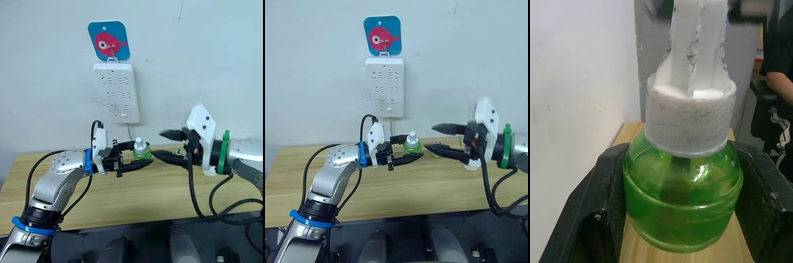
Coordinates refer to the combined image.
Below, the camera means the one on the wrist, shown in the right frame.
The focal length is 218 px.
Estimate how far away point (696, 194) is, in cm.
6.5
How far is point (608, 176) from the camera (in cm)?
6.7
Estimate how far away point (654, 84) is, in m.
0.061
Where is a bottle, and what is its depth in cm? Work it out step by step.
Pixel: (683, 192)
Edge pixels: (671, 25), (688, 251)
Apparent span = √((688 − 671)² + (251 − 25)²) = 227 px
Physical span ≈ 7.2 cm
Depth = focal length × physical span ÷ apparent span = 218 × 7.2 ÷ 227 = 6.9 cm
